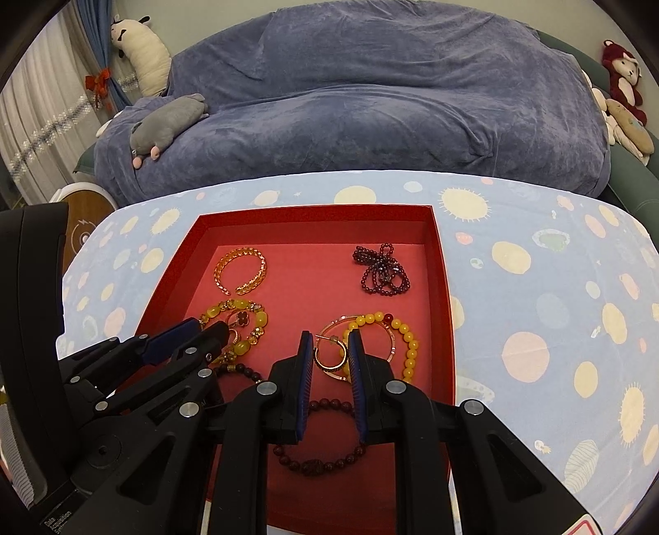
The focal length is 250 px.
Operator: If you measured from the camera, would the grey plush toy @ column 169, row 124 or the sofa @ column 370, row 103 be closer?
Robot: the sofa
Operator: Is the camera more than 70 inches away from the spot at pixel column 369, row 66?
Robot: no
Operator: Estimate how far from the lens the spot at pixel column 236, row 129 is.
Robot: roughly 28.9 inches
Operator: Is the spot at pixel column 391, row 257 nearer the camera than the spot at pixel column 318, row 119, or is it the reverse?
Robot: the spot at pixel column 391, row 257
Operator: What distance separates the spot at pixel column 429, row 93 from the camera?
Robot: roughly 27.6 inches
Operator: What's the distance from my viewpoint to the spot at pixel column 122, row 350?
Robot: roughly 4.4 inches
